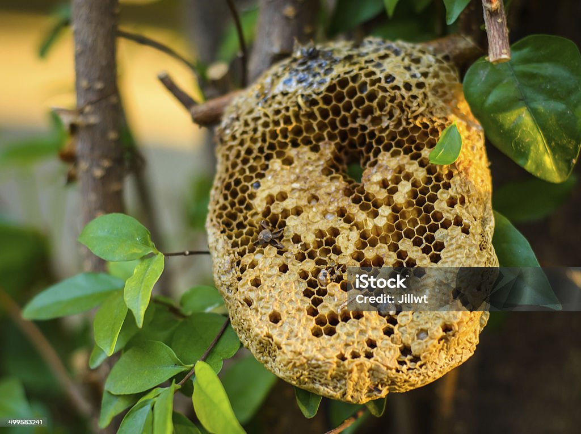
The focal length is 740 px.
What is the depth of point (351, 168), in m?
0.215
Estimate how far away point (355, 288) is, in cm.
19.0
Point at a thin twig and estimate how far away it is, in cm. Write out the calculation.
Pixel: (159, 48)
Opposite edges: (117, 28), (198, 71)
Span in pixels = √((198 - 117)² + (71 - 28)²) = 92 px
Physical span ≈ 3.2 cm
Depth = focal length · physical span / span in pixels = 740 · 3.2 / 92 = 25.7 cm
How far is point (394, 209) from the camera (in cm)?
19.8
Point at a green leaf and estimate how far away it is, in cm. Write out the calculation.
Pixel: (72, 296)
Opposite edges: (22, 313), (120, 280)
Span in pixels = √((120 - 22)² + (313 - 280)²) = 103 px
Physical span ≈ 3.2 cm
Depth = focal length · physical span / span in pixels = 740 · 3.2 / 103 = 23.0 cm
